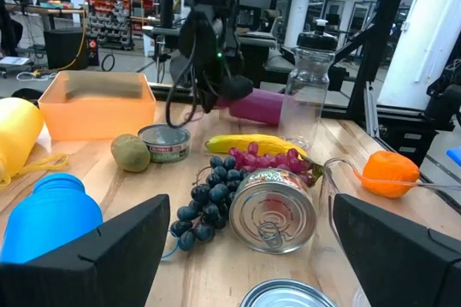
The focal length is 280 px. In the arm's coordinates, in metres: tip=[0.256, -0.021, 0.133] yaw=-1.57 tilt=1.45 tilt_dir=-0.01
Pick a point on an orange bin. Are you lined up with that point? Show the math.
Orange bin: pixel (95, 115)
Spot straight below the gripper: below the picture
Gap right in the picture ≈ -0.226 m
Gap up in the picture ≈ 0.355 m
Picture right, in the arm's axes = (cos(yaw), sin(yaw)) = (cos(-1.57), sin(-1.57)) = (0.001, -1.000)
Picture up, in the arm's axes = (-sin(yaw), cos(yaw)) = (1.000, 0.001)
Move = gap right × picture right + gap up × picture up = -0.226 × (0.001, -1.000) + 0.355 × (1.000, 0.001) = (0.355, 0.226) m
New position = tip + move = (0.256, -0.021) + (0.355, 0.226) = (0.611, 0.205) m
Distance to move = √(0.355² + 0.226²) = 0.421 m
Lined up (within 0.02 m)? 0.421 ≥ 0.02, so no
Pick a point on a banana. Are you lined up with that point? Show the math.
Banana: pixel (272, 144)
Spot straight below the gripper: below the picture
Gap right in the picture ≈ 0.075 m
Gap up in the picture ≈ 0.335 m
Picture right, in the arm's axes = (cos(yaw), sin(yaw)) = (cos(-1.57), sin(-1.57)) = (0.001, -1.000)
Picture up, in the arm's axes = (-sin(yaw), cos(yaw)) = (1.000, 0.001)
Move = gap right × picture right + gap up × picture up = 0.075 × (0.001, -1.000) + 0.335 × (1.000, 0.001) = (0.335, -0.075) m
New position = tip + move = (0.256, -0.021) + (0.335, -0.075) = (0.591, -0.096) m
Distance to move = √(0.335² + (-0.075)²) = 0.343 m
Lined up (within 0.02 m)? 0.343 ≥ 0.02, so no
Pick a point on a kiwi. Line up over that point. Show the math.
Kiwi: pixel (129, 149)
Spot straight below the gripper: below the picture
Gap right in the picture ≈ -0.139 m
Gap up in the picture ≈ 0.261 m
Picture right, in the arm's axes = (cos(yaw), sin(yaw)) = (cos(-1.57), sin(-1.57)) = (0.001, -1.000)
Picture up, in the arm's axes = (-sin(yaw), cos(yaw)) = (1.000, 0.001)
Move = gap right × picture right + gap up × picture up = -0.139 × (0.001, -1.000) + 0.261 × (1.000, 0.001) = (0.261, 0.139) m
New position = tip + move = (0.256, -0.021) + (0.261, 0.139) = (0.517, 0.118) m
Distance to move = √(0.261² + 0.139²) = 0.296 m
Lined up already (within 0.02 m)? 0.296 ≥ 0.02, so no
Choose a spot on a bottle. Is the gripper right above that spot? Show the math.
Bottle: pixel (308, 81)
Spot straight below the gripper: below the picture
Gap right in the picture ≈ 0.132 m
Gap up in the picture ≈ 0.407 m
Picture right, in the arm's axes = (cos(yaw), sin(yaw)) = (cos(-1.57), sin(-1.57)) = (0.001, -1.000)
Picture up, in the arm's axes = (-sin(yaw), cos(yaw)) = (1.000, 0.001)
Move = gap right × picture right + gap up × picture up = 0.132 × (0.001, -1.000) + 0.407 × (1.000, 0.001) = (0.407, -0.132) m
New position = tip + move = (0.256, -0.021) + (0.407, -0.132) = (0.663, -0.153) m
Distance to move = √(0.407² + (-0.132)²) = 0.428 m
Lined up (within 0.02 m)? 0.428 ≥ 0.02, so no
